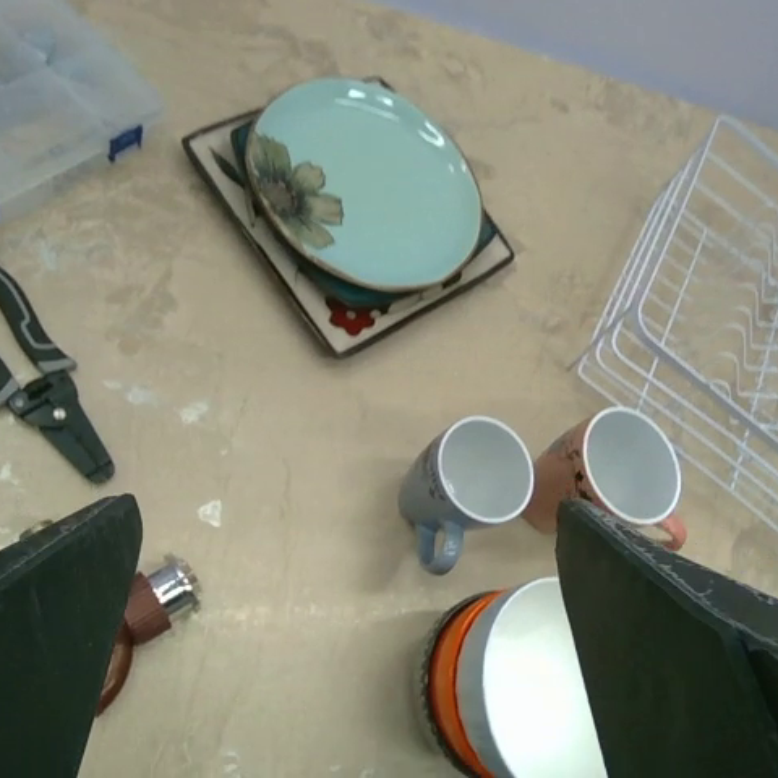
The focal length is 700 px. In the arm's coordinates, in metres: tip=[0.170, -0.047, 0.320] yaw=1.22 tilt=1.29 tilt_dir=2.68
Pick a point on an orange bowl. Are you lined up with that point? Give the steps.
Orange bowl: pixel (449, 689)
Spot straight below the gripper: (170, 637)
Error right in the image ≈ 0.145 m
Error up in the image ≈ -0.029 m
Image right, in the arm's axes = (cos(yaw), sin(yaw)) = (cos(1.22), sin(1.22)) = (0.344, 0.939)
Image up, in the arm's axes = (-sin(yaw), cos(yaw)) = (-0.939, 0.344)
Move = error right * image right + error up * image up = 0.145 * (0.344, 0.939) + (-0.029) * (-0.939, 0.344) = (0.077, 0.126) m
New position = tip + move = (0.170, -0.047) + (0.077, 0.126) = (0.247, 0.079) m
Distance to move = sqrt(0.077^2 + 0.126^2) = 0.148 m
Lined up (within 0.02 m)? 0.148 >= 0.02, so no
